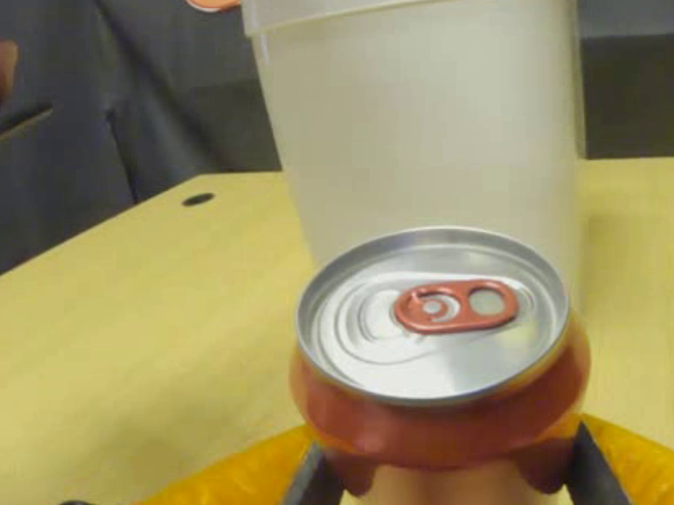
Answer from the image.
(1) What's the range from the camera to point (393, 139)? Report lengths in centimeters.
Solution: about 28.9 centimeters
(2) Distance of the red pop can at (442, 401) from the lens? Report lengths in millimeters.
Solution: about 86 millimeters
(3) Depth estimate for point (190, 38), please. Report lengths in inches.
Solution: about 36.0 inches
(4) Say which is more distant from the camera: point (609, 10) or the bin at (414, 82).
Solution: point (609, 10)
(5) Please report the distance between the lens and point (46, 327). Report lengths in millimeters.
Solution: about 513 millimeters
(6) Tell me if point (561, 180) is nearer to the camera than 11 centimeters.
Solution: no
